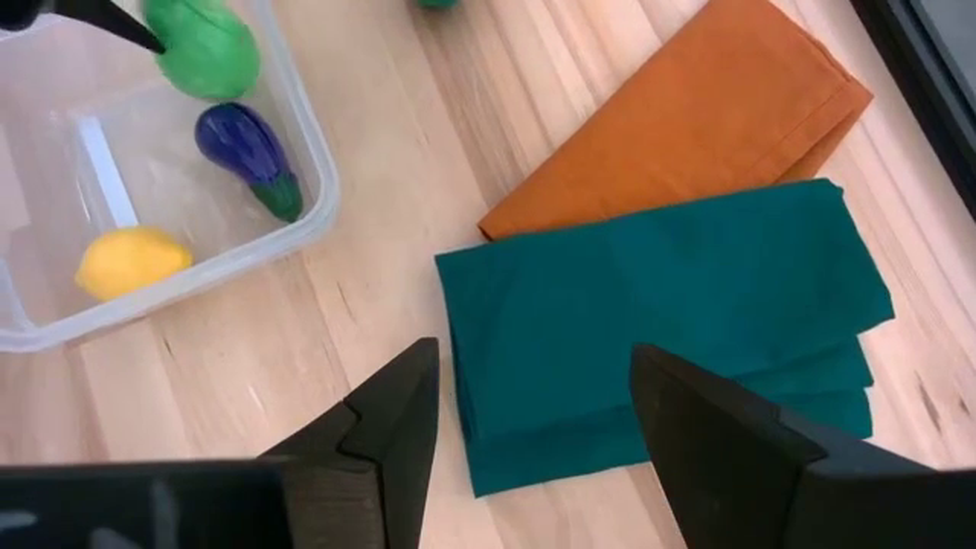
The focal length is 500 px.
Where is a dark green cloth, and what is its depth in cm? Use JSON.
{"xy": [671, 330], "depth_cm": 27.0}
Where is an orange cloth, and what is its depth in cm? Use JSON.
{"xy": [687, 116], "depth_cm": 29.8}
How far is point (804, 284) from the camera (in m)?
0.272
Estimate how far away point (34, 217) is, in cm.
28.4
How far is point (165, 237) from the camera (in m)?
0.255
